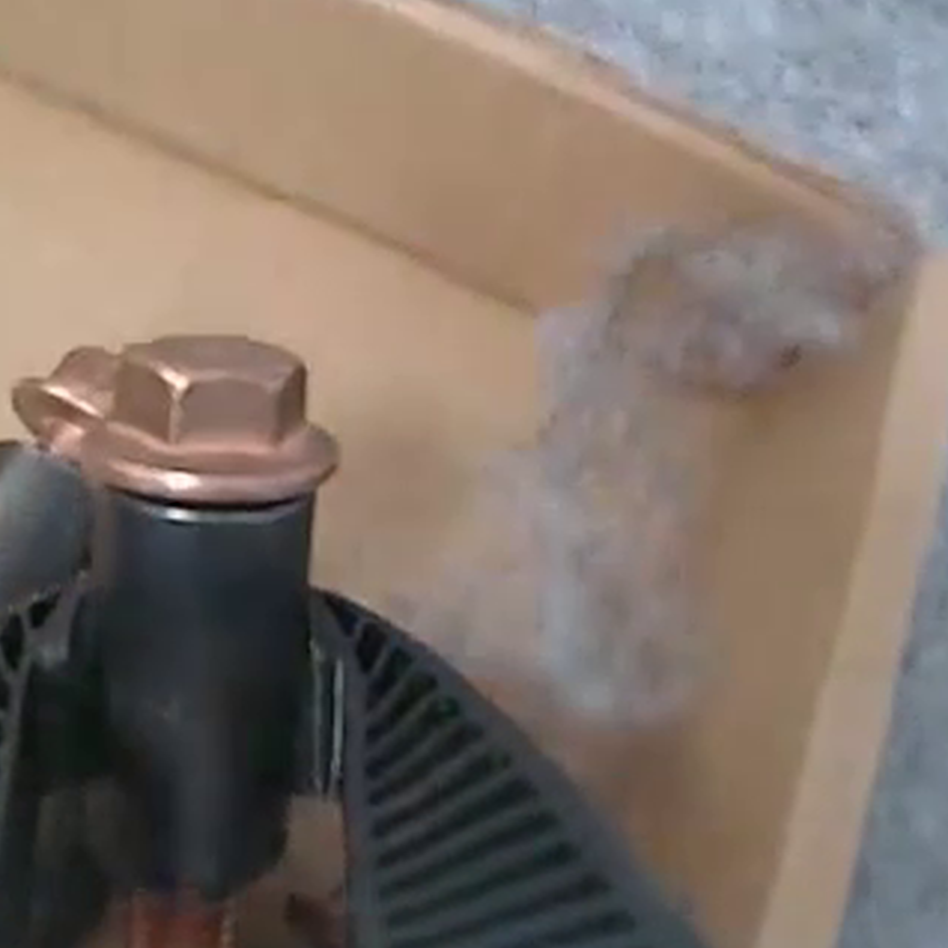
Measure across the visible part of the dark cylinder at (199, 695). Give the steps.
Real size: about 1.6 cm
Opposite edges: (104, 693), (301, 698)
Size in pixels = sqrt((301 - 104)^2 + (698 - 693)^2) = 197 px
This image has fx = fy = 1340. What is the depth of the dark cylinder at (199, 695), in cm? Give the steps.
Depth = focal length * real size / size in pixels = 1340 * 1.6 / 197 = 10.9 cm
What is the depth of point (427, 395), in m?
0.17
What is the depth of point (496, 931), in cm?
8.0
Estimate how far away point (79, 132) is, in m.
0.19
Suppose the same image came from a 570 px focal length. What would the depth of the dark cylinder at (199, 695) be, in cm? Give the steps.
Depth = focal length * real size / size in pixels = 570 * 1.6 / 197 = 4.6 cm
